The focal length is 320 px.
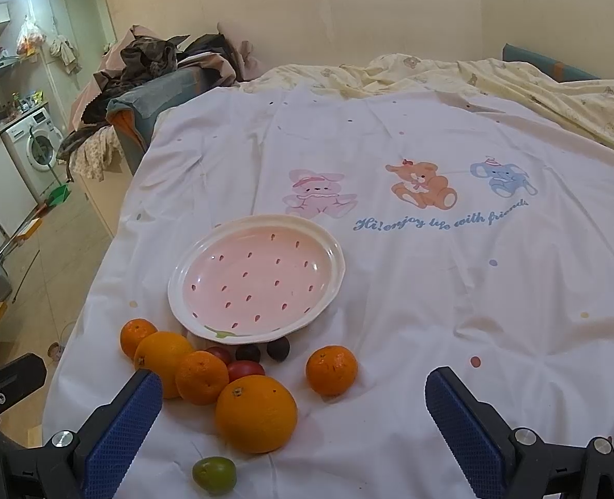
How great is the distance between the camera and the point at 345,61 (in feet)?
5.031

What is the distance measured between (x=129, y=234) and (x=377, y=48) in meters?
1.651

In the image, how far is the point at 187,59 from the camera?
95.6cm

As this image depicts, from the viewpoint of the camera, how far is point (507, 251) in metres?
0.336

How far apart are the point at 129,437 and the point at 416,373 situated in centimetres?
23.1

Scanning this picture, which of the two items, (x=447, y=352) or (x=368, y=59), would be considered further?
(x=368, y=59)

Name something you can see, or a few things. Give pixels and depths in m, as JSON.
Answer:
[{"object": "bed", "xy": [411, 298], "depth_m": 0.314}]

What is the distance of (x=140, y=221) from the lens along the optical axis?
1.470 feet

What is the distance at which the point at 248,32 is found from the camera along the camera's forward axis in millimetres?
1386

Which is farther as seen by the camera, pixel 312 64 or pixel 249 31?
pixel 312 64

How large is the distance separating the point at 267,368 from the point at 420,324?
0.503 feet

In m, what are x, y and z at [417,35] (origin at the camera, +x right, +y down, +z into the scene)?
(0.624, -1.212, 1.417)

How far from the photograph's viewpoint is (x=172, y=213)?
0.461m

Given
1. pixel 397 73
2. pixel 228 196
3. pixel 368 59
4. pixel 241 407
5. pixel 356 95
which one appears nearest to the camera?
pixel 241 407

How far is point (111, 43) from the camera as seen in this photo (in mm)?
2538

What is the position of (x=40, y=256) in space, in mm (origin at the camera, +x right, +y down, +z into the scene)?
(-1610, -2, 1431)

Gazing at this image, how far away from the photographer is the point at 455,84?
37.04 inches

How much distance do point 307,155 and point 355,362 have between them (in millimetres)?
440
